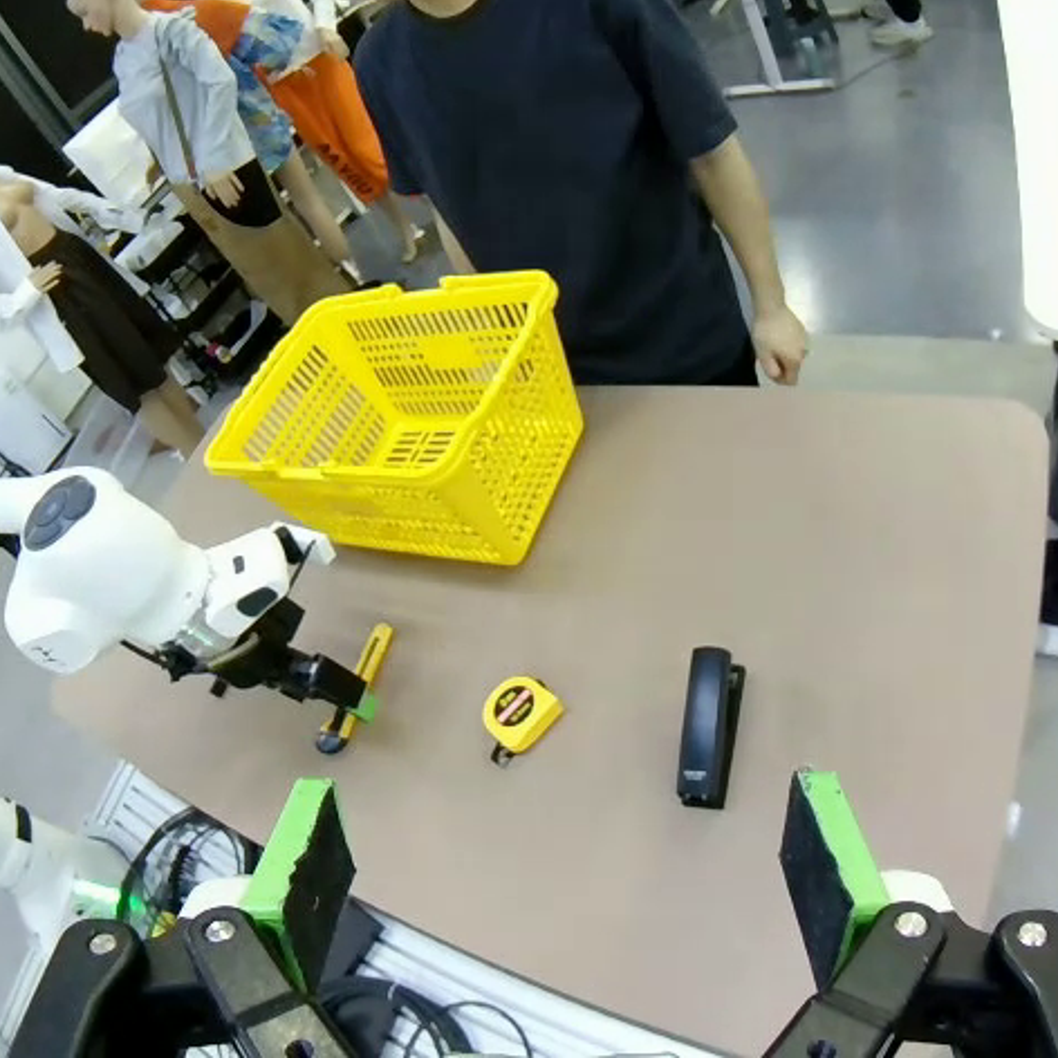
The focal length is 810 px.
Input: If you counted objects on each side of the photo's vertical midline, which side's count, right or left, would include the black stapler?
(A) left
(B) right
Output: (B) right
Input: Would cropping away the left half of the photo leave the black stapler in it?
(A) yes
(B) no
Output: (A) yes
